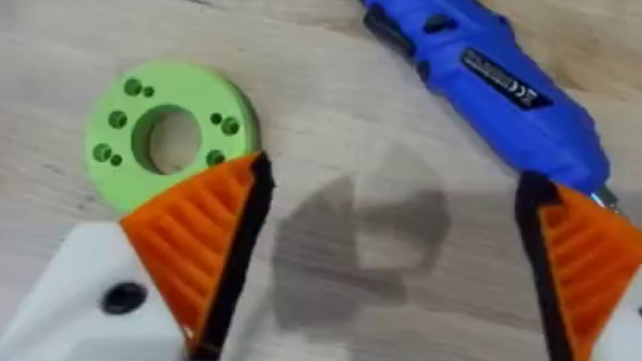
depth reading for pixel (445, 240):
12.4 inches
line length pixel (410, 102) to pixel (576, 34):
4.1 inches
sensor-to-pixel (410, 102) distance:
12.8 inches
measured distance pixel (404, 299) to pixel (320, 89):
4.9 inches
